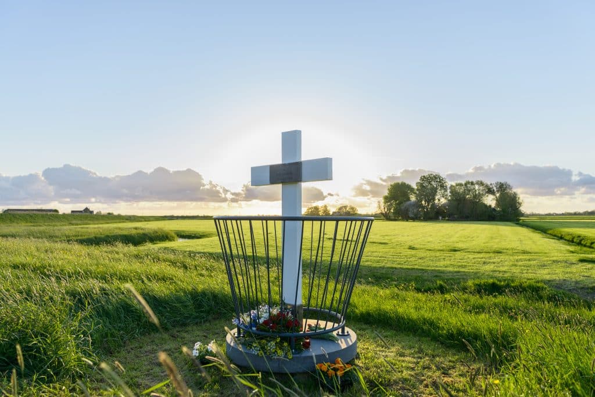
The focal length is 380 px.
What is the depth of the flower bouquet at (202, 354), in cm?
375.2
